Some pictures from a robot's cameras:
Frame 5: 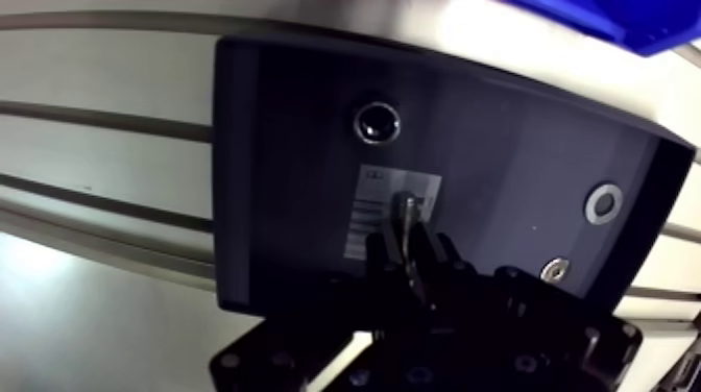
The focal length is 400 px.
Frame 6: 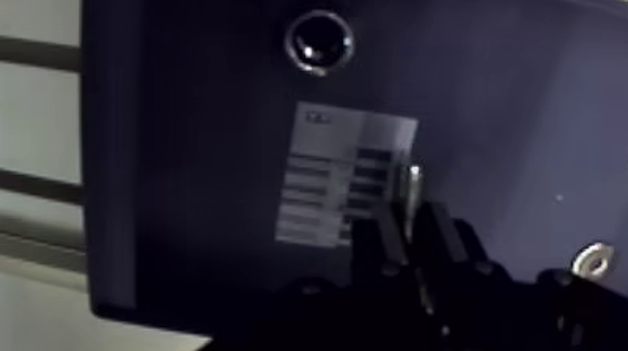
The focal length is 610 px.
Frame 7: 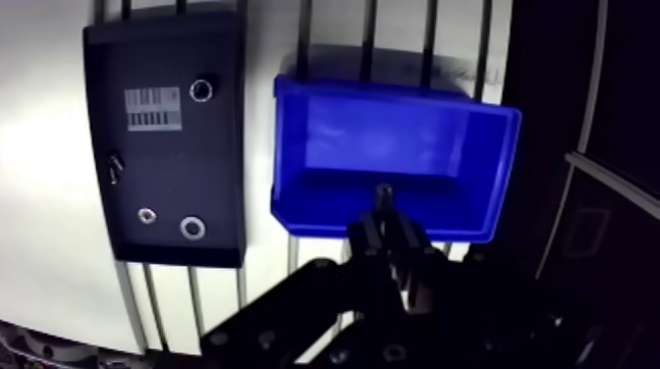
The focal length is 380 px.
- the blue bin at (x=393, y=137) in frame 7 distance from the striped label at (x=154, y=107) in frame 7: 20 cm
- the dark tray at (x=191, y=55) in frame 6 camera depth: 17 cm
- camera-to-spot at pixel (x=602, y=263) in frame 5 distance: 19 cm
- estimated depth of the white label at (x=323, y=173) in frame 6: 19 cm
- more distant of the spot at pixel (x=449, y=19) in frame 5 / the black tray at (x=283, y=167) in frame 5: The black tray at (x=283, y=167) in frame 5
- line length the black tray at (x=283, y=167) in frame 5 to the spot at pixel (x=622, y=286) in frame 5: 19 cm
